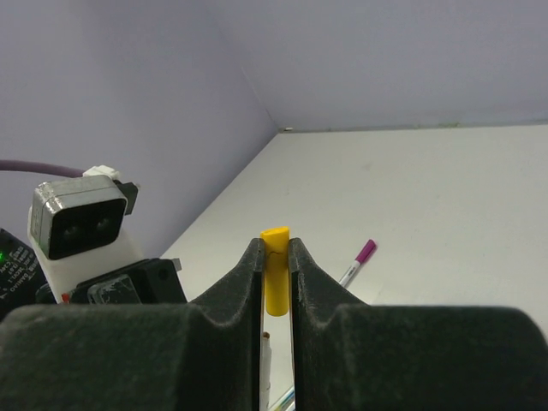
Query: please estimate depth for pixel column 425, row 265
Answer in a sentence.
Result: Pixel column 425, row 265 has a depth from the camera of 43.5cm.
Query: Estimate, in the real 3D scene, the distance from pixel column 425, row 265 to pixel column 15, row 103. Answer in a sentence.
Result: Measured in 3D, the distance from pixel column 425, row 265 to pixel column 15, row 103 is 74.6cm.
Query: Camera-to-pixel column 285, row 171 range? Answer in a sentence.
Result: By my estimate, pixel column 285, row 171 is 79.3cm from the camera.
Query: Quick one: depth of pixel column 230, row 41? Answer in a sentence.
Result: The estimated depth of pixel column 230, row 41 from the camera is 85.6cm.
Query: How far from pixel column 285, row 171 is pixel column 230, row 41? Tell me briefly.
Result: Pixel column 230, row 41 and pixel column 285, row 171 are 37.4cm apart.
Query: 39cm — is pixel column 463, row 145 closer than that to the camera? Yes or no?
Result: No.
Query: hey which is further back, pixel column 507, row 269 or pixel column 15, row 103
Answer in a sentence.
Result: Of pixel column 507, row 269 and pixel column 15, row 103, the one sitting further away is pixel column 15, row 103.
